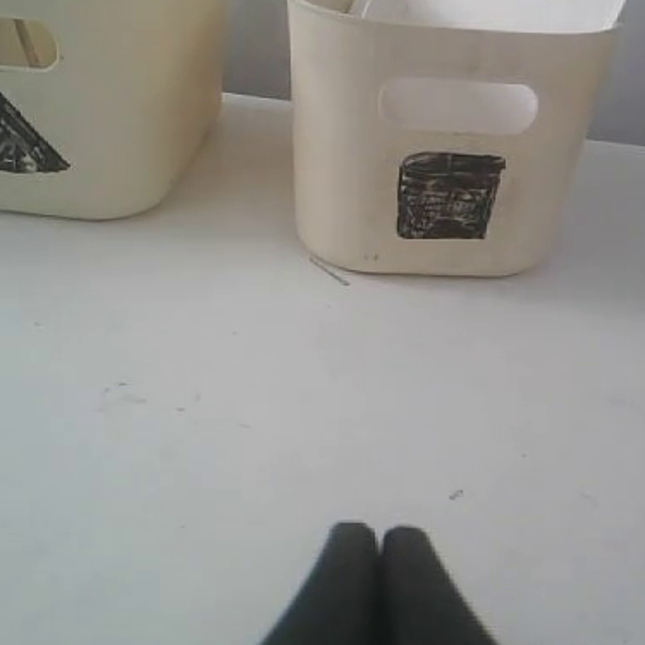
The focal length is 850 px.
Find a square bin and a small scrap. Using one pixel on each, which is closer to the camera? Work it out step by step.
Square bin: pixel (451, 148), depth ≈ 44.3 cm
Small scrap: pixel (331, 274), depth ≈ 50.5 cm
Compare the depths: 44.3 < 50.5
Closer: square bin
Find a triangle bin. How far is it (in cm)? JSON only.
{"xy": [54, 100], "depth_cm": 48.2}
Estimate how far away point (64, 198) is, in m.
0.530
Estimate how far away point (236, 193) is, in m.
0.586
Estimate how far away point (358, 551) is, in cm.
10.8
